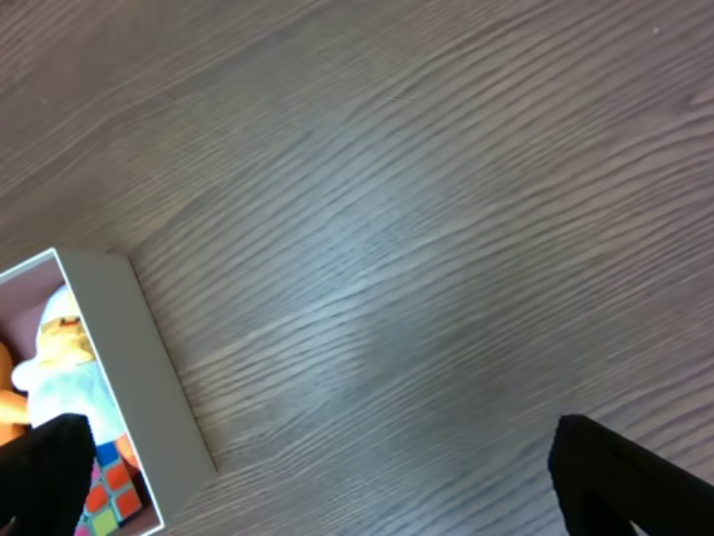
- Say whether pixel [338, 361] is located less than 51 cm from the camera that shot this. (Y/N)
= Y.
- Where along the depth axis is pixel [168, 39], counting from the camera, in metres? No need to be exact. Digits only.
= 0.40
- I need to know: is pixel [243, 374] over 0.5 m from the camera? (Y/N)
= N.
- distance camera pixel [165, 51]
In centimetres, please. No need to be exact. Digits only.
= 40
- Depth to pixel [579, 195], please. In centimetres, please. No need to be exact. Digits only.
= 37
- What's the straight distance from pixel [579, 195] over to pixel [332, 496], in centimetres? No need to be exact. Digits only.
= 29
